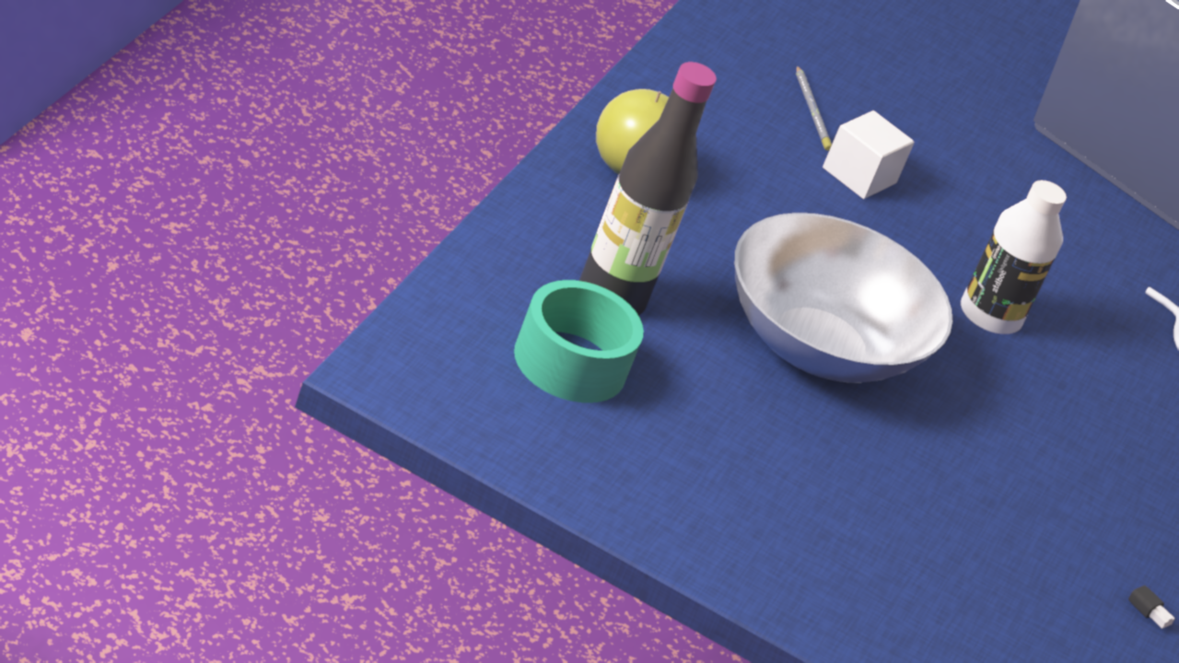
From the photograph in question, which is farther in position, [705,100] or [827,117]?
[827,117]

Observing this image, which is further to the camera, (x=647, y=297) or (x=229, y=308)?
(x=229, y=308)

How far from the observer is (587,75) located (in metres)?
4.239

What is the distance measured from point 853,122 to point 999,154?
193mm

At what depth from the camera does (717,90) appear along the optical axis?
3.131 metres

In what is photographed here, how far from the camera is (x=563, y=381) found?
2.719m

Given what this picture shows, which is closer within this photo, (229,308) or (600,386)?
(600,386)

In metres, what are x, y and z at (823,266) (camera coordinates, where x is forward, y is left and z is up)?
(2.927, -0.199, 0.055)

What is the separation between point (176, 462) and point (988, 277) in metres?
0.950

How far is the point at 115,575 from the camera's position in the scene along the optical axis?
3.342 meters

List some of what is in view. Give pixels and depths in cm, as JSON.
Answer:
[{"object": "pen", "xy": [813, 109], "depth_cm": 314.2}, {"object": "cube", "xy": [868, 154], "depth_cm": 304.5}]

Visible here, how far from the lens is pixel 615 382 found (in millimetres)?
2736

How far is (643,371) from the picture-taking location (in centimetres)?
278.6

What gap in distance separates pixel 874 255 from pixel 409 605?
73.9cm

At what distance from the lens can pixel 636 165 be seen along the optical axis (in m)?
2.750

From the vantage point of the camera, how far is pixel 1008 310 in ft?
9.695

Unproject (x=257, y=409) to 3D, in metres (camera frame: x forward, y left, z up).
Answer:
(3.588, 0.345, -0.081)

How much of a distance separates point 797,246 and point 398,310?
371mm
